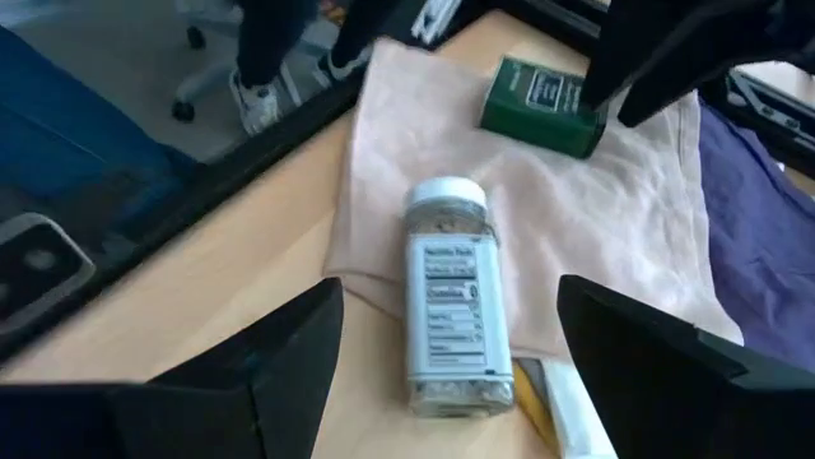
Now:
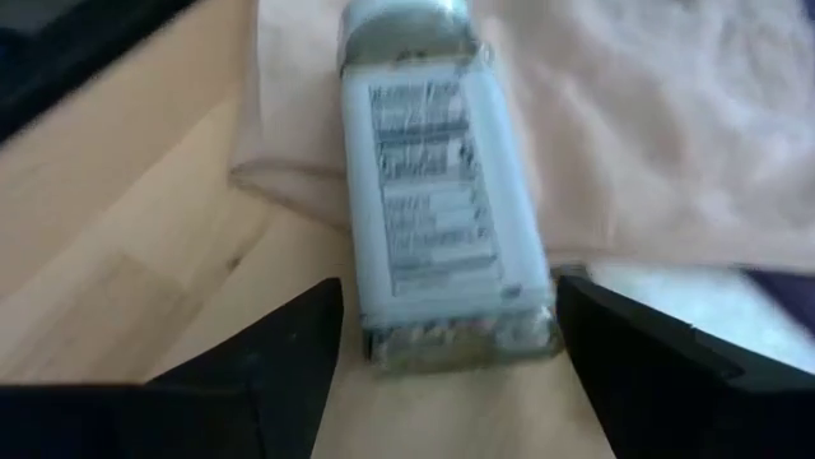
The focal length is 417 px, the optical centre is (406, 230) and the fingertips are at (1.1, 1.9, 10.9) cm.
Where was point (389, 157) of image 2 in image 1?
[431, 288]
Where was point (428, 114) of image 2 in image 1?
[455, 267]
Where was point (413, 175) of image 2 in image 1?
[443, 300]
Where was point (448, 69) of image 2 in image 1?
[468, 241]
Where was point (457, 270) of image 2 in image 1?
[463, 356]
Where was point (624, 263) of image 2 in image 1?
[563, 362]
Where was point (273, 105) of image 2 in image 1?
[357, 233]
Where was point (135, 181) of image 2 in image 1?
[265, 270]
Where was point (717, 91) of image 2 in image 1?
[639, 254]
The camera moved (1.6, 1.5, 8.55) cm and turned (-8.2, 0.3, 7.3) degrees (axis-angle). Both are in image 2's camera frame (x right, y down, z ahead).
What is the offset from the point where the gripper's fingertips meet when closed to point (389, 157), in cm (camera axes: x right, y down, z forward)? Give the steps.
Match in image 1: (431, 288)
Lens distortion: small
Without the rotation = (431, 288) rotated by (8.2, -0.3, -7.3) degrees = (432, 225)
Parallax in y = 225 - 157 = 68 px
Pixels from centre = 225 - 230 = -5 px
Depth = (focal length × move down - pixels from centre × move ahead) / parallax = (417 × 1.5 - (-5) × 8.55) / 68 = (625.5 - (-42.75)) / 68 = 668.25 / 68 = 9.8 cm
Right of the camera = (x - centre x) × depth / focal length = (389 - 406) × 9.8 / 417 = -0.4 cm
Down from the camera = (y - centre y) × depth / focal length = (157 - 230) × 9.8 / 417 = -1.7 cm
From the fingertips = (right, down, depth) - fingertips = (-0.4, -1.7, 9.8) - (1.1, 1.9, 10.9) = (-1.5, -3.6, -1.1) cm
Between the fingers? no
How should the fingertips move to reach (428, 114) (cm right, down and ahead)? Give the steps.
Match in image 1: (455, 267)
Lens distortion: small
Without the rotation = (455, 267) rotated by (8.2, -0.3, -7.3) degrees = (453, 201)
Parallax in y = 201 - 114 = 87 px
Pixels from centre = 201 - 230 = -29 px
Depth = (focal length × move down - pixels from centre × move ahead) / parallax = (417 × 1.5 - (-29) × 8.55) / 87 = (625.5 - (-247.95)) / 87 = 873.45 / 87 = 10.0 cm
Right of the camera = (x - centre x) × depth / focal length = (428 - 406) × 10.0 / 417 = 0.5 cm
Down from the camera = (y - centre y) × depth / focal length = (114 - 230) × 10.0 / 417 = -2.8 cm
From the fingertips = (right, down, depth) - fingertips = (0.5, -2.8, 10.0) - (1.1, 1.9, 10.9) = (-0.6, -4.7, -0.9) cm
Between the fingers? no
